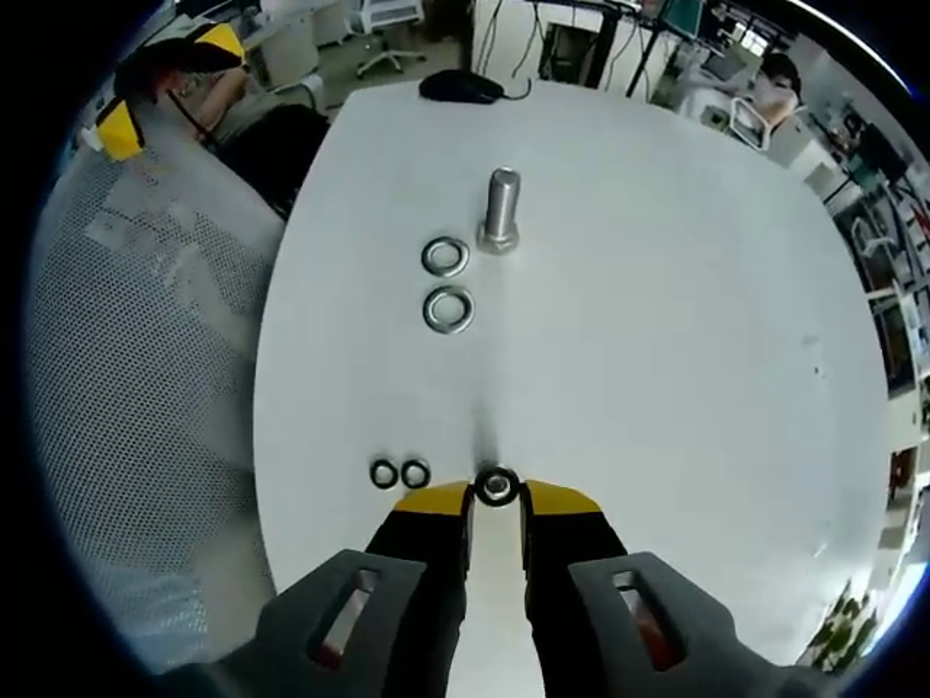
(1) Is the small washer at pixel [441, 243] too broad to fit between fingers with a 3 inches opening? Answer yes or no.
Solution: No
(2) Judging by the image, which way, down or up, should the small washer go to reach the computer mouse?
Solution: Up
